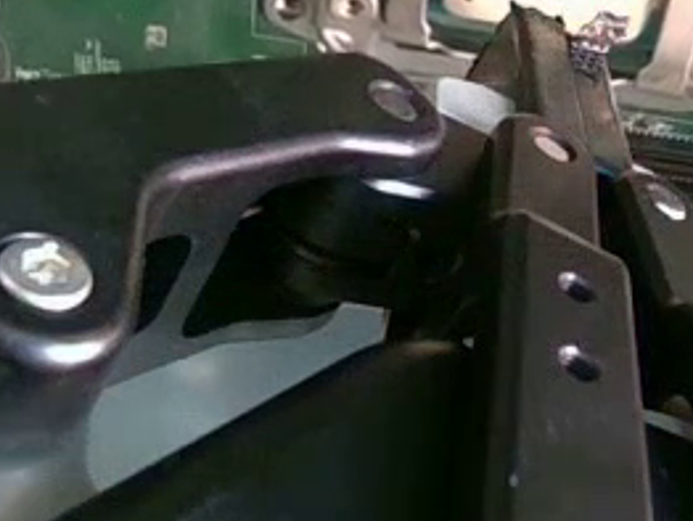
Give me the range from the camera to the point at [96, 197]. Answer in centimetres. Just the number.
8.2
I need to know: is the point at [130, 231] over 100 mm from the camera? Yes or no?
no
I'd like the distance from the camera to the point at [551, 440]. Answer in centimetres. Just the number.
7.4
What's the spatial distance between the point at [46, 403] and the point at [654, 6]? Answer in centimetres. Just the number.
14.5
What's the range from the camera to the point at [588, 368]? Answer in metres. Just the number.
0.084
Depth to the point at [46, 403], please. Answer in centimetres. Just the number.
7.3
